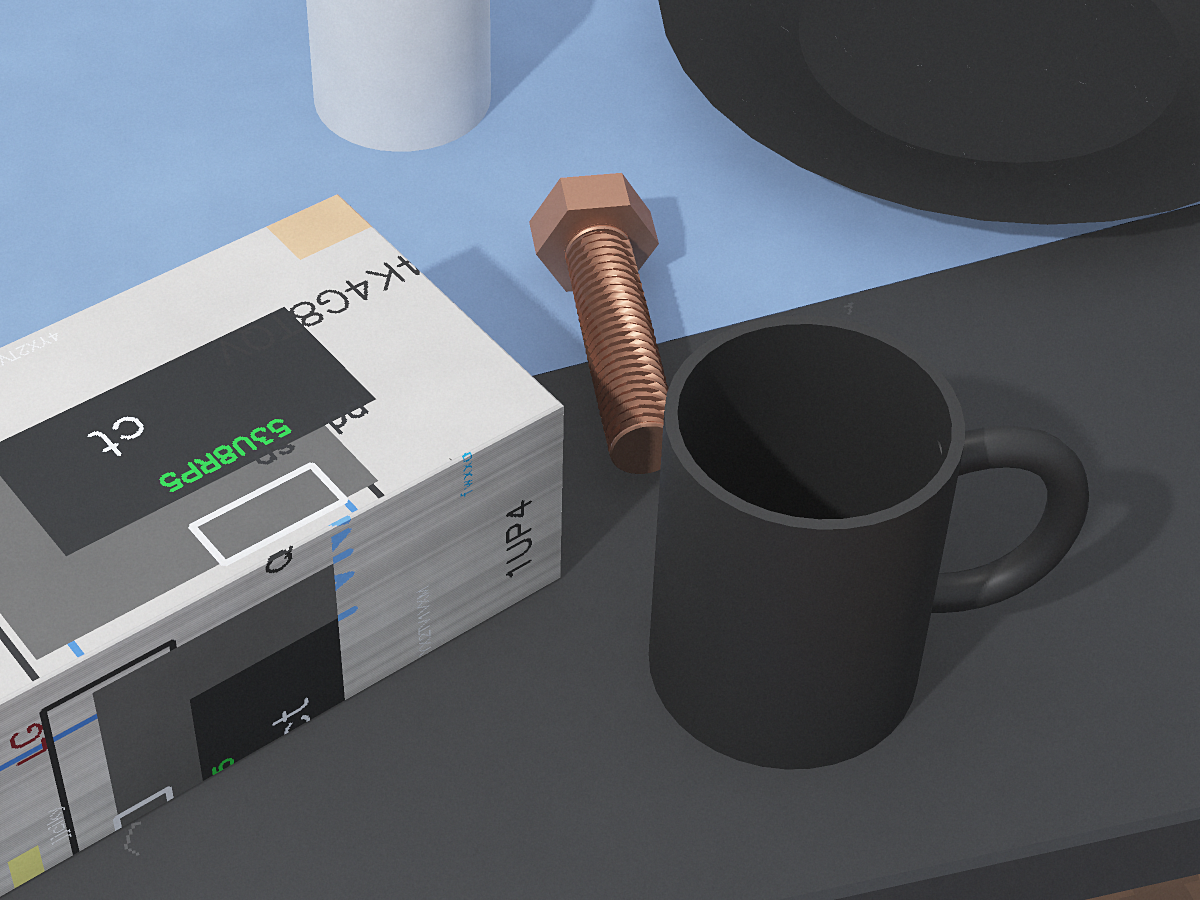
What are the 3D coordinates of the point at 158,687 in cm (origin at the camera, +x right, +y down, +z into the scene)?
(-10.0, 5.4, 53.4)

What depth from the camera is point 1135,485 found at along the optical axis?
2.114ft

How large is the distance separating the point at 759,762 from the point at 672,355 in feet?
0.476

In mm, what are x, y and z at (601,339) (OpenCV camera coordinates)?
(0, -30, 648)

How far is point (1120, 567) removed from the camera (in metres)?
0.624

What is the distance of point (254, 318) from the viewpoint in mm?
586

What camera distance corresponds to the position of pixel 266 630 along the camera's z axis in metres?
0.547

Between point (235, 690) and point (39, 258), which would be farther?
point (39, 258)

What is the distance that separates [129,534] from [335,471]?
50mm

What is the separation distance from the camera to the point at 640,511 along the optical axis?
2.077 feet

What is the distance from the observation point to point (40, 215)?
27.95 inches

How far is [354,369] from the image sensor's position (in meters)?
0.575

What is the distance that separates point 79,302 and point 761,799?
0.838ft

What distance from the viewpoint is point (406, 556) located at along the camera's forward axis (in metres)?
0.565

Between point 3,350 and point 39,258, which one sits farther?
point 39,258

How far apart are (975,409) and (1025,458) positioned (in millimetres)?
115

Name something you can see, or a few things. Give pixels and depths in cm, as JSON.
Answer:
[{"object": "bolt", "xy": [610, 304], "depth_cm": 65.3}]

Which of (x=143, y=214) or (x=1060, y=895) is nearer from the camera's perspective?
(x=1060, y=895)
